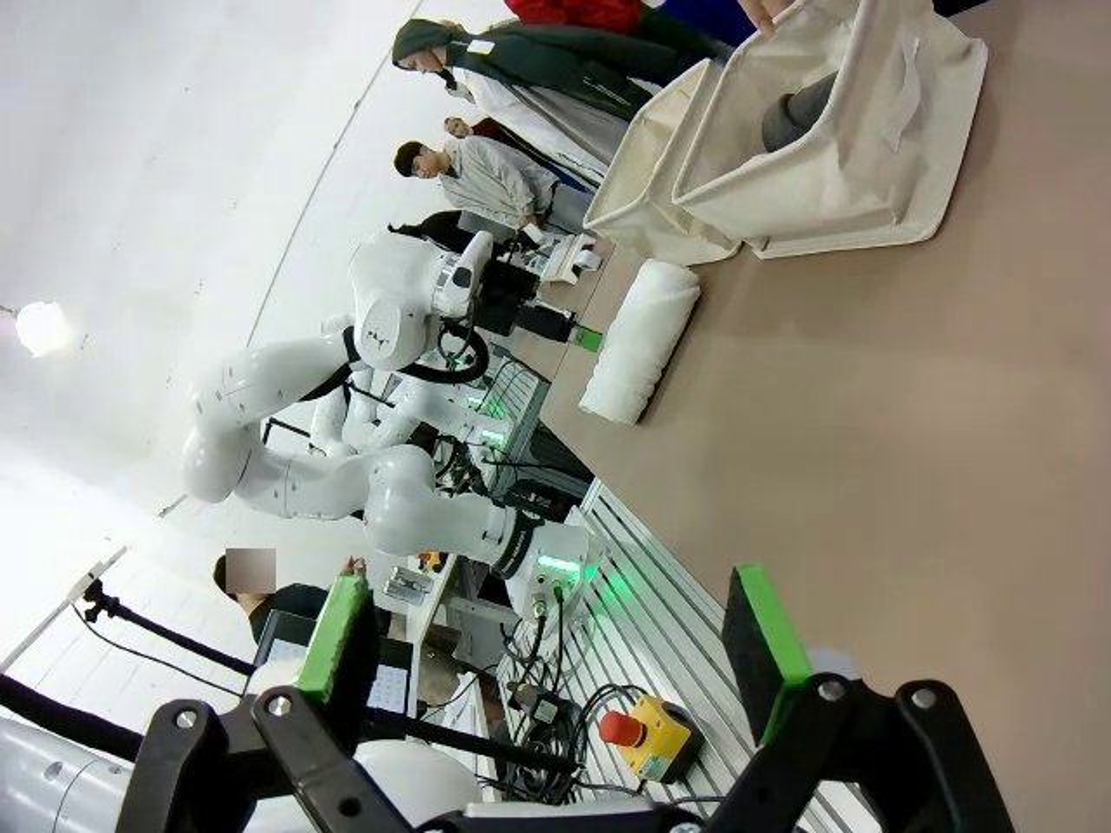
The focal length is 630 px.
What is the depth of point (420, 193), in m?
4.306
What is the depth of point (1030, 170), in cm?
31.4
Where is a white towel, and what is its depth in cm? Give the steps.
Location: (641, 339)
Endpoints: (602, 417), (677, 266)
Size in the image = sqrt((677 - 602)^2 + (417 - 266)^2) = 169 px
Physical size: about 20.5 cm
Distance = focal length * physical size / size in the image = 630 * 20.5 / 169 = 76.4 cm
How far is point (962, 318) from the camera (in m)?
0.350
